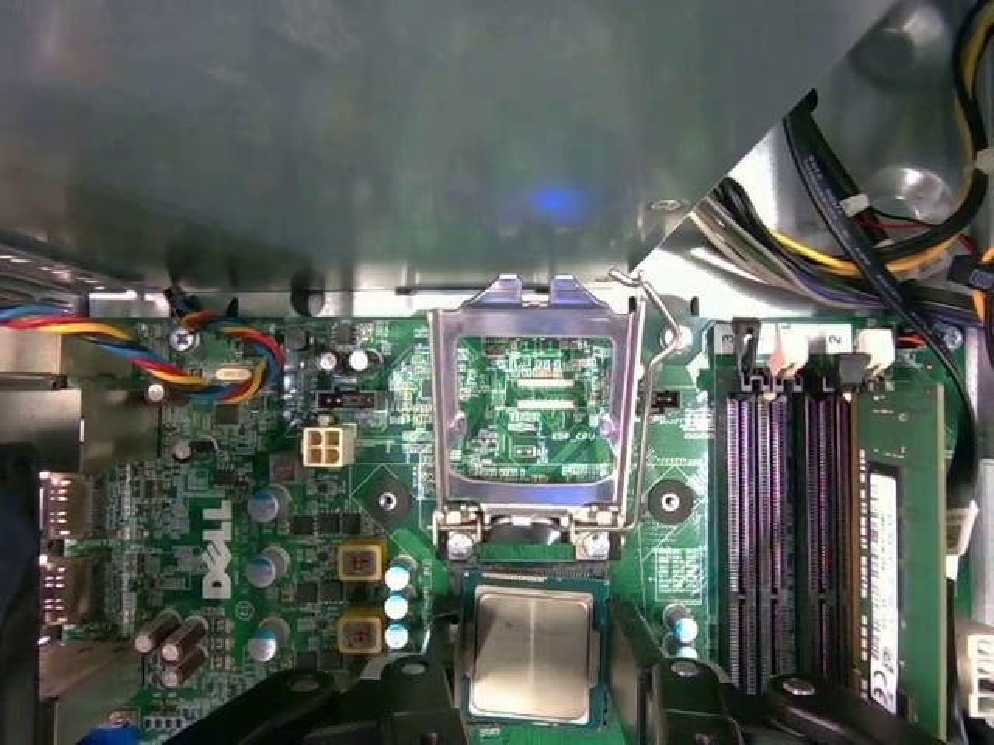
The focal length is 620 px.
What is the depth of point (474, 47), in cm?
5.4
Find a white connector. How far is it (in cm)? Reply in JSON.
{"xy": [326, 446], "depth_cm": 15.3}
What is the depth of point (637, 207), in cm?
9.9
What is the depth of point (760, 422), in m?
0.161
